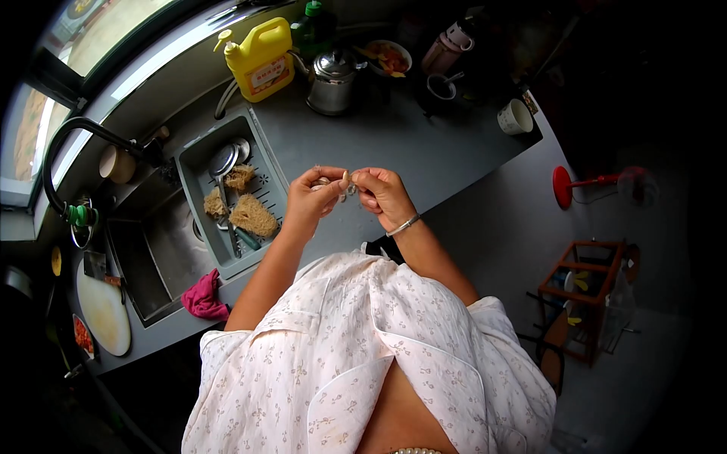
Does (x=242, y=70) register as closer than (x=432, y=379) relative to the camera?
No

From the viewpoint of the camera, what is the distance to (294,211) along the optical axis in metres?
0.34

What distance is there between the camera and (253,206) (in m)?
0.56

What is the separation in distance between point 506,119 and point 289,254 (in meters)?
0.77

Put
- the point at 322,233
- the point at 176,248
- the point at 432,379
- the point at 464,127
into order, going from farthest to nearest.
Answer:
the point at 176,248
the point at 464,127
the point at 322,233
the point at 432,379

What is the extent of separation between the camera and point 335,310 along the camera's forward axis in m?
0.23

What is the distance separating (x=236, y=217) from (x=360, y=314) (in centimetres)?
46.6

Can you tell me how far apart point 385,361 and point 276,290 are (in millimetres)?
220

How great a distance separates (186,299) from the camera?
1.552 feet

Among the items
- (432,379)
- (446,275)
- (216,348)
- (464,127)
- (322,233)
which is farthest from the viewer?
(464,127)

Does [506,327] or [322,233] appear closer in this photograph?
[506,327]

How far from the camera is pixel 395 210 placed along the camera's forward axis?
0.34 m

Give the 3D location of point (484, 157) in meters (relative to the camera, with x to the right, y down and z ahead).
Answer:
(0.423, -0.212, 0.645)

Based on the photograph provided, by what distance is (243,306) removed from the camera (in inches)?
12.42

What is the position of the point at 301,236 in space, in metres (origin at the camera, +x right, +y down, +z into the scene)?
(-0.078, 0.020, 0.348)

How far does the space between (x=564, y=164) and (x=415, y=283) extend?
2.70 meters

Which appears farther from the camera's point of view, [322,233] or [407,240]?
[322,233]

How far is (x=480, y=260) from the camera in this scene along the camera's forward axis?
162.9cm

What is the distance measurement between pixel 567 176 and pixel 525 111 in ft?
6.66

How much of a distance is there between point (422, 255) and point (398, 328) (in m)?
0.16

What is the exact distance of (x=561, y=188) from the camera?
163.1cm

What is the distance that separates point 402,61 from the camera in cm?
53.4

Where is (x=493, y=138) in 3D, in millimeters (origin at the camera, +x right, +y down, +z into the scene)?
(484, -292, 662)
